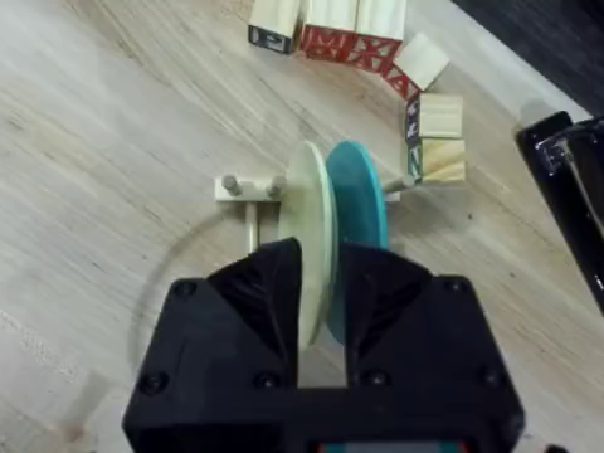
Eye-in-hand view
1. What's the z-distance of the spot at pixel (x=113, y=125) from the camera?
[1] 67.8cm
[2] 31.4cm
[2]
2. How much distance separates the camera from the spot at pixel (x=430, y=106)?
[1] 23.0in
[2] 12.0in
[2]
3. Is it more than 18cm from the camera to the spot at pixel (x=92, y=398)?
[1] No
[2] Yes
[2]
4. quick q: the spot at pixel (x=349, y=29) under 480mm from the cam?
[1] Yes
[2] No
[1]
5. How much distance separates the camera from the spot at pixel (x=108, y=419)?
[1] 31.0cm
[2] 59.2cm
[1]
